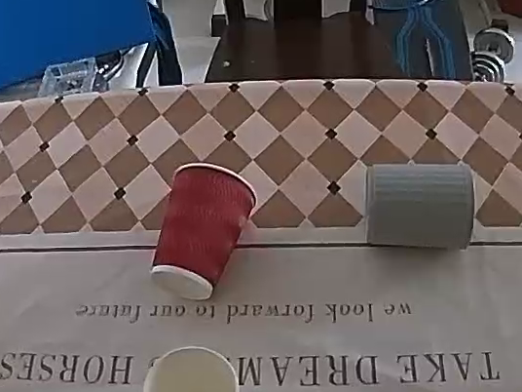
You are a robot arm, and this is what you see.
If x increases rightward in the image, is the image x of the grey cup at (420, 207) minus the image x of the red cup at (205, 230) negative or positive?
Positive
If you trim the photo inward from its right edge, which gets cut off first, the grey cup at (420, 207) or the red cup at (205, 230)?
The grey cup
